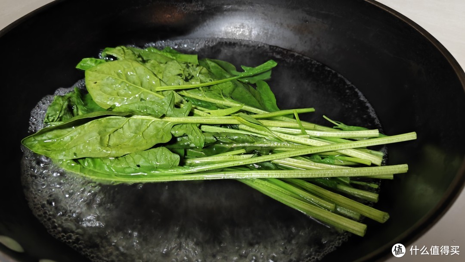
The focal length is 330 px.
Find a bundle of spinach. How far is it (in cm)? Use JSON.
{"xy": [211, 135], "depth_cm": 22.5}
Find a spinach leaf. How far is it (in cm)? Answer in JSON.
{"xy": [100, 137], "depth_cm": 20.0}
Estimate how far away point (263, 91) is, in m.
0.269
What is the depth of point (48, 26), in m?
0.260
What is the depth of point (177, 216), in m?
0.224
